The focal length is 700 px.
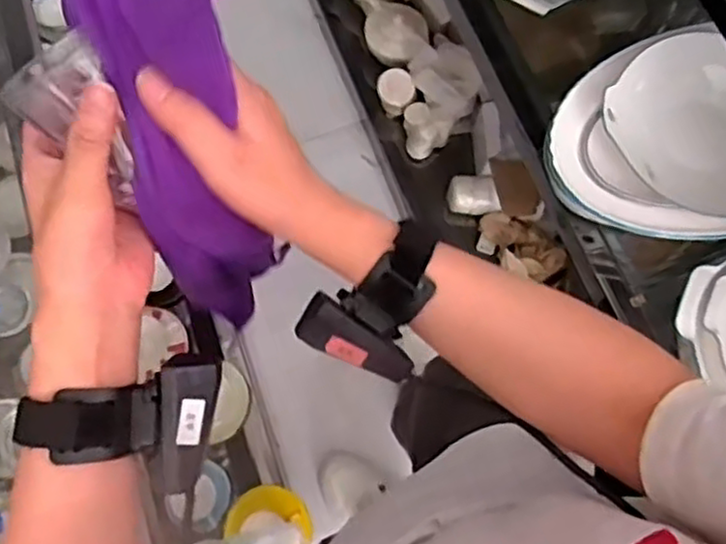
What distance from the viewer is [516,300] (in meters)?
0.385

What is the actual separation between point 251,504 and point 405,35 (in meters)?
0.903

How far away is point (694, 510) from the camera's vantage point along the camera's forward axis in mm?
333

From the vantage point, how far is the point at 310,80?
1581 mm

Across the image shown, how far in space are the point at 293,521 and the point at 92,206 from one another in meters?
0.977

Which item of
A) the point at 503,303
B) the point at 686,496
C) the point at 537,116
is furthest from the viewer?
the point at 537,116

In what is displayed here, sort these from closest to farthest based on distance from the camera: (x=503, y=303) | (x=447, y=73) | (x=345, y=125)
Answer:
(x=503, y=303), (x=447, y=73), (x=345, y=125)

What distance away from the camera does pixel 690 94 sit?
2.462 feet

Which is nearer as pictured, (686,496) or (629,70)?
(686,496)

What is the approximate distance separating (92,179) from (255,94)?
0.300 feet

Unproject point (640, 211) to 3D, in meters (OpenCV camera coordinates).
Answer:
(0.317, -0.071, 0.787)

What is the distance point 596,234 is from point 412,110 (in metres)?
0.566

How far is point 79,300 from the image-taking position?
356 mm

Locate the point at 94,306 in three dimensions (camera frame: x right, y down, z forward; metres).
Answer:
(-0.134, 0.016, 0.362)

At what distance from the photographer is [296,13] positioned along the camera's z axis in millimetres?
1570

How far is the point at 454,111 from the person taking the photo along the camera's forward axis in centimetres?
135.3

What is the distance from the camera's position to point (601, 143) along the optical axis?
0.785m

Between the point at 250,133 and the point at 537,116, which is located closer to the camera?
the point at 250,133

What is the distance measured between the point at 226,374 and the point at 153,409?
91.3 centimetres

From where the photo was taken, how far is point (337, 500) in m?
1.356

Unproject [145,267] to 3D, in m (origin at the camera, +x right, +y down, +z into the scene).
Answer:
(-0.120, -0.004, 0.396)

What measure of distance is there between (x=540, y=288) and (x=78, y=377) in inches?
9.66

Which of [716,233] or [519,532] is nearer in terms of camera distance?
[519,532]
